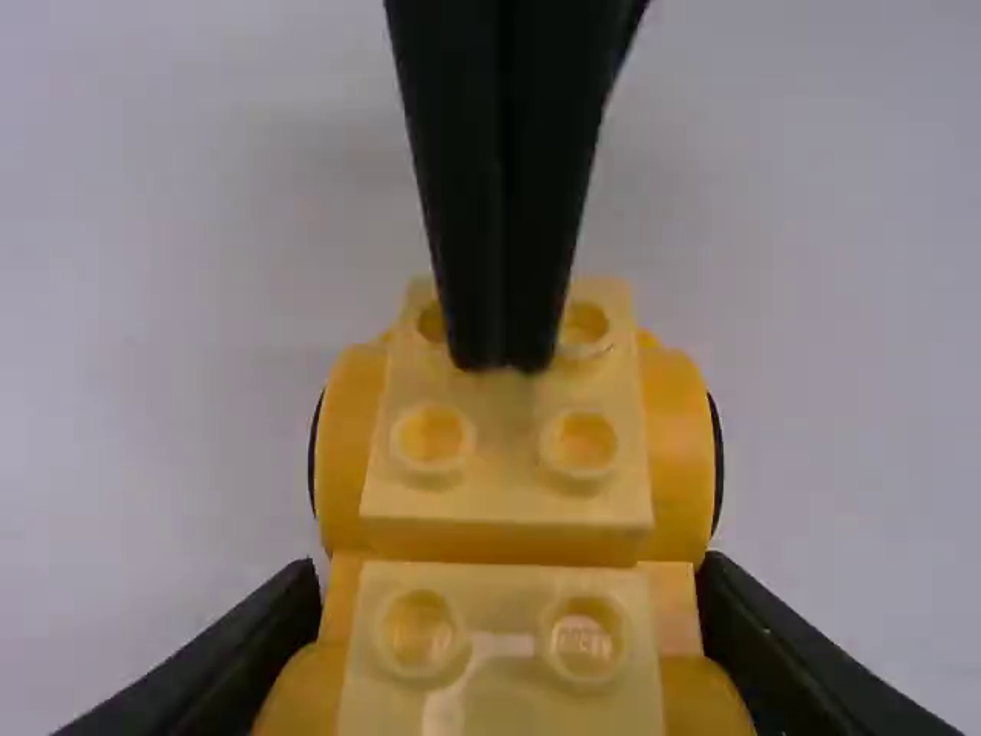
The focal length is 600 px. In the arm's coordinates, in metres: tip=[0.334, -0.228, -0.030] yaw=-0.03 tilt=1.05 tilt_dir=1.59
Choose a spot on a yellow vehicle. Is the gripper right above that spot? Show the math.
Yellow vehicle: at (506, 520)
Where the gripper would land: (506, 591)
Gap right in the image ≈ 0.003 m
Gap up in the image ≈ -0.002 m
Image right, in the arm's axes = (cos(yaw), sin(yaw)) = (cos(-0.03), sin(-0.03)) = (1.000, -0.030)
Image up, in the arm's axes = (-sin(yaw), cos(yaw)) = (0.030, 1.000)
Move = gap right · image right + gap up · image up = 0.003 · (1.000, -0.030) + (-0.002) · (0.030, 1.000) = (0.003, -0.002) m
Target = tip + move = (0.334, -0.228) + (0.003, -0.002) = (0.337, -0.230) m
Length of the move = √(0.003² + (-0.002)²) = 0.004 m
Lined up (within 0.02 m)? 0.004 < 0.02, so yes
